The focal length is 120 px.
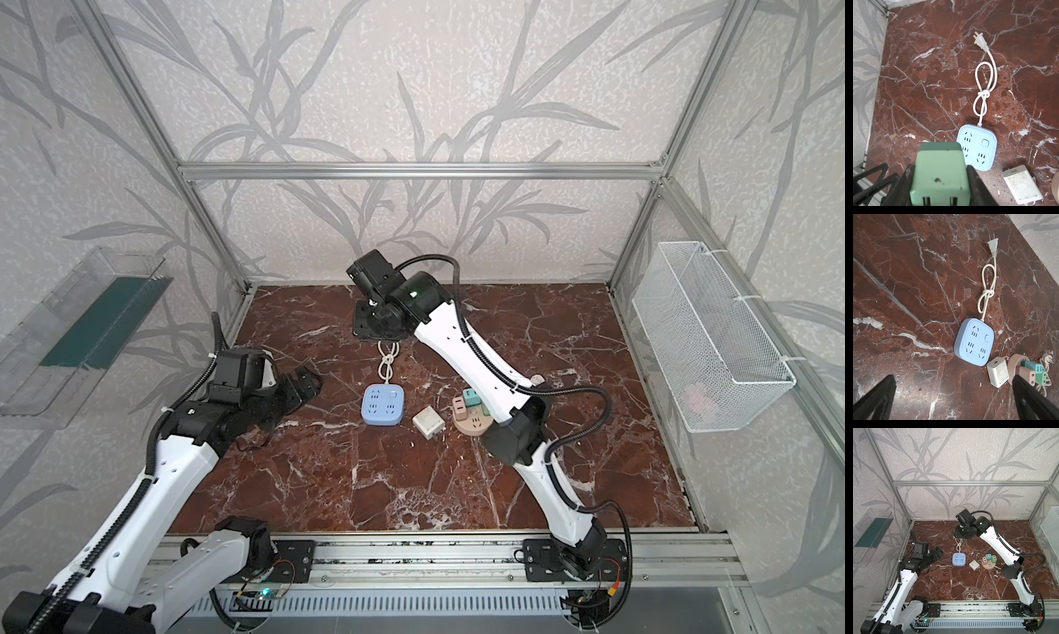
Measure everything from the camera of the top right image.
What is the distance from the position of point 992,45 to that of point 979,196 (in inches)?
13.90

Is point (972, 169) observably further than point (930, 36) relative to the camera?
No

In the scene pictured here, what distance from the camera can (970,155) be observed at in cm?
31.2

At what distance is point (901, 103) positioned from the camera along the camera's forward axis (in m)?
0.423

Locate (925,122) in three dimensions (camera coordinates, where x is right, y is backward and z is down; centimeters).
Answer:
(-10.7, -38.9, 6.4)

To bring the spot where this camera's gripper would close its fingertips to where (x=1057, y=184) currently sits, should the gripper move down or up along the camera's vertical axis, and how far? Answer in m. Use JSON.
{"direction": "down", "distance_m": 0.105}

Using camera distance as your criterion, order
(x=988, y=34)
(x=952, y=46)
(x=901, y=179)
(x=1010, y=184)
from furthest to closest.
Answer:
1. (x=952, y=46)
2. (x=988, y=34)
3. (x=1010, y=184)
4. (x=901, y=179)

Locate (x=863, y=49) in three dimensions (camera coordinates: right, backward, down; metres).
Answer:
(-0.411, -0.458, -0.220)

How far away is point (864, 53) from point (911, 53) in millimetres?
246

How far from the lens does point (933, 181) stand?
0.253ft

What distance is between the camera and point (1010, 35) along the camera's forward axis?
1.098ft

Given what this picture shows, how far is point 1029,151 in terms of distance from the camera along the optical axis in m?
0.307

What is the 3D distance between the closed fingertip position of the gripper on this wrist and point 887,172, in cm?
46.8

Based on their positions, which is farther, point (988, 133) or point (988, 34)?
point (988, 34)

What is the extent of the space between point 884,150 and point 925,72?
0.343 m

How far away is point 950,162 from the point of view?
90 mm

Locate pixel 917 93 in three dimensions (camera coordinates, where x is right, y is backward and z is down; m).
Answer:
(-0.143, -0.406, -0.031)

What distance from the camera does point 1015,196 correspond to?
0.281 m

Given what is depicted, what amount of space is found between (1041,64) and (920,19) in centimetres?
41.1

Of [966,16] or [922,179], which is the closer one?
[922,179]

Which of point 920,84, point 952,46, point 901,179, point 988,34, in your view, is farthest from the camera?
point 920,84

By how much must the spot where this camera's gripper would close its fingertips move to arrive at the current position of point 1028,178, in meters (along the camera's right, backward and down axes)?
(0.170, -0.184, 0.102)

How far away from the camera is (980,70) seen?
13.77 inches

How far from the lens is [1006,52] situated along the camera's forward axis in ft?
1.098

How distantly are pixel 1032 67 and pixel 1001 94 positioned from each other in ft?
0.293

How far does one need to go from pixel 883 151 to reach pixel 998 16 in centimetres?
59.1

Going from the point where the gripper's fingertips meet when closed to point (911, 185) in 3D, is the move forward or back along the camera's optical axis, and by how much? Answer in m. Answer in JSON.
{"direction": "back", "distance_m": 0.019}
